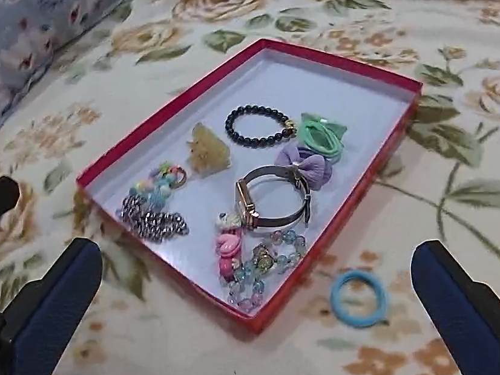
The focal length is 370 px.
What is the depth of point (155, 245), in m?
0.281
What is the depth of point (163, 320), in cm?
22.2
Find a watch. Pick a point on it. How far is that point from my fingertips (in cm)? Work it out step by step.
Where the fingertips would meet: at (256, 234), depth ≈ 12.9 cm
Watch: at (288, 173), depth ≈ 31.1 cm
Forward = object depth - fingertip depth = 31.1 - 12.9 = 18.2 cm
Right of the fingertips ≈ 2.8 cm
Down from the fingertips ≈ -0.2 cm
Distance = √(forward² + right² + down²) = √(18.2² + 2.8² + (-0.2)²) = 18.4 cm
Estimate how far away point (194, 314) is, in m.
0.226
